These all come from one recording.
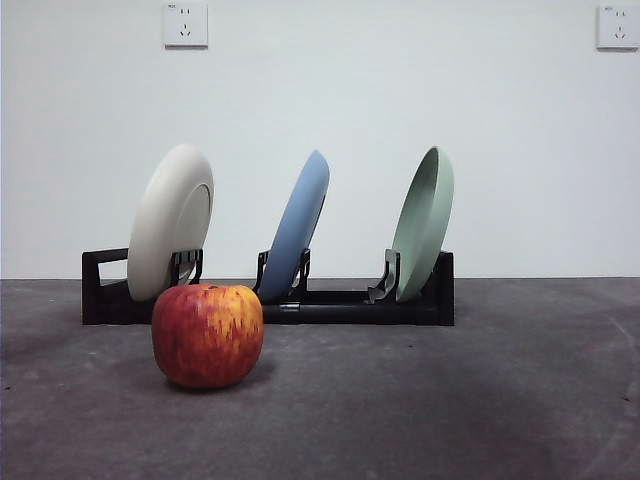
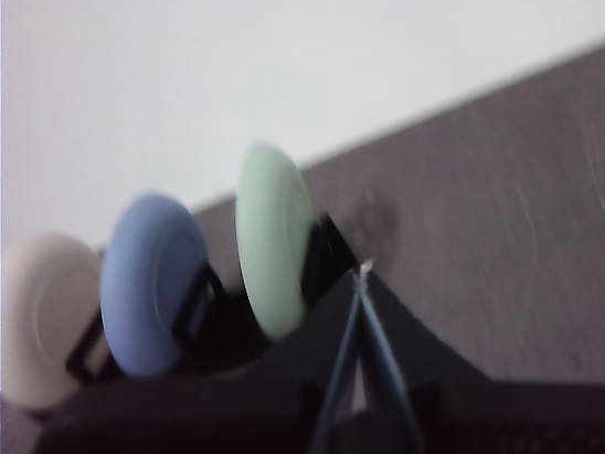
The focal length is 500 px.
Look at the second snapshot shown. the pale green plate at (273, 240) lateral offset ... Left 73 mm
